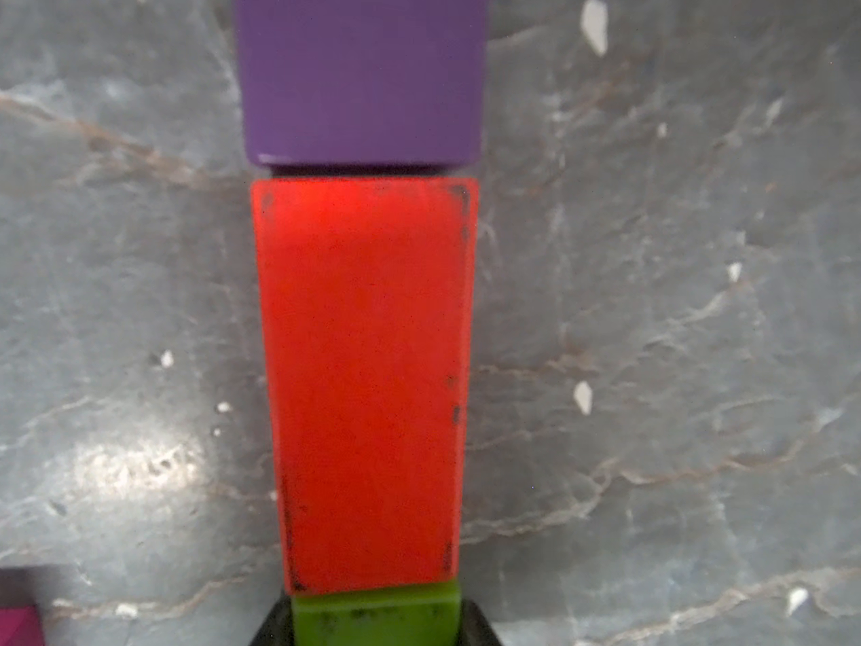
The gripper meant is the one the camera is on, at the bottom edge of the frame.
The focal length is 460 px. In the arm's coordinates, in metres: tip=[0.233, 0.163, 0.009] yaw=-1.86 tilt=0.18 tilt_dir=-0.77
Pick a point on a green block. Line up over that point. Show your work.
Green block: at (375, 640)
Going straight down, the gripper lands at: (383, 620)
Gap right in the image: about -0.003 m
Gap up in the image: about 0.010 m (as if seen from straight overhead; perspective puts the point's pixel below the landing spot)
Image right, in the arm's axes = (cos(yaw), sin(yaw)) = (cos(-1.86), sin(-1.86)) = (-0.285, -0.958)
Image up, in the arm's axes = (-sin(yaw), cos(yaw)) = (0.958, -0.285)
Move = gap right * image right + gap up * image up = -0.003 * (-0.285, -0.958) + 0.010 * (0.958, -0.285) = (0.010, 0.000) m
Goal = tip + move = (0.233, 0.163) + (0.010, 0.000) = (0.243, 0.163) m
Length of the move = sqrt(0.010^2 + 0.000^2) = 0.010 m
Lined up before the move (within 0.02 m)? 0.010 < 0.02, so yes
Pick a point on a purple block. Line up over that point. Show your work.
Purple block: at (361, 116)
Going straight down, the gripper lands at: (383, 620)
Gap right in the image: about -0.005 m
Gap up in the image: about 0.086 m
Image right, in the arm's axes = (cos(yaw), sin(yaw)) = (cos(-1.86), sin(-1.86)) = (-0.285, -0.958)
Image up, in the arm's axes = (-sin(yaw), cos(yaw)) = (0.958, -0.285)
Move = gap right * image right + gap up * image up = -0.005 * (-0.285, -0.958) + 0.086 * (0.958, -0.285) = (0.084, -0.020) m
Goal = tip + move = (0.233, 0.163) + (0.084, -0.020) = (0.317, 0.143) m
Length of the move = sqrt(0.084^2 + (-0.020)^2) = 0.086 m
Lined up before the move (within 0.02 m)? 0.086 >= 0.02, so no
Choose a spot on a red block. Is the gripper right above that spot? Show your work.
Red block: at (361, 246)
Going straight down, the gripper lands at: (383, 620)
Gap right in the image: about -0.005 m
Gap up in the image: about 0.072 m
Image right, in the arm's axes = (cos(yaw), sin(yaw)) = (cos(-1.86), sin(-1.86)) = (-0.285, -0.958)
Image up, in the arm's axes = (-sin(yaw), cos(yaw)) = (0.958, -0.285)
Move = gap right * image right + gap up * image up = -0.005 * (-0.285, -0.958) + 0.072 * (0.958, -0.285) = (0.070, -0.016) m
Goal = tip + move = (0.233, 0.163) + (0.070, -0.016) = (0.303, 0.147) m
Length of the move = sqrt(0.070^2 + (-0.016)^2) = 0.072 m
Lined up (within 0.02 m)? 0.072 >= 0.02, so no
